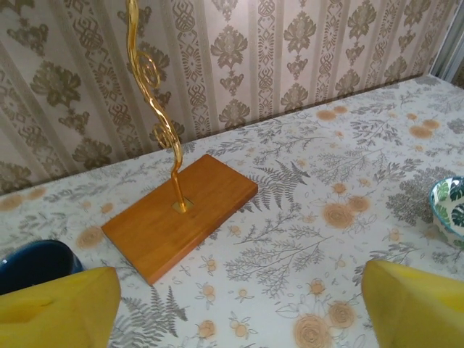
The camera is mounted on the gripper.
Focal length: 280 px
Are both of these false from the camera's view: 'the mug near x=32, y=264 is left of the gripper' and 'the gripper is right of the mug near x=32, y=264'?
no

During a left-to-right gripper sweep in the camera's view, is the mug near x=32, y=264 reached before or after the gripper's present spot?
before

